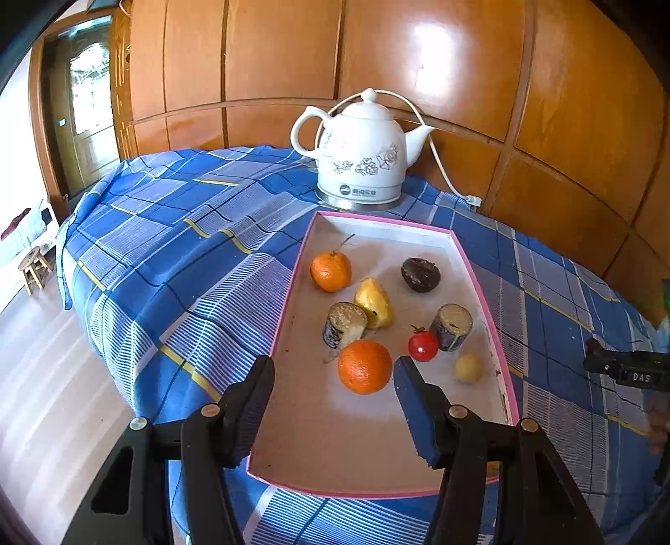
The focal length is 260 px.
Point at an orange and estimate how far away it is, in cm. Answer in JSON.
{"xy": [364, 364], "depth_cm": 16.4}
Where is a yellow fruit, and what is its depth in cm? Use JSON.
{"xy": [371, 297], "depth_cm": 21.9}
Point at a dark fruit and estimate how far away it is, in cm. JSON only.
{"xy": [422, 275], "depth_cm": 25.5}
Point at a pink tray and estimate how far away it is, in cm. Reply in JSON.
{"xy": [324, 439], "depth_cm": 15.8}
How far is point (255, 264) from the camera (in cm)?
26.7
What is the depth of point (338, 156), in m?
0.348
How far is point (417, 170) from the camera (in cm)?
50.2
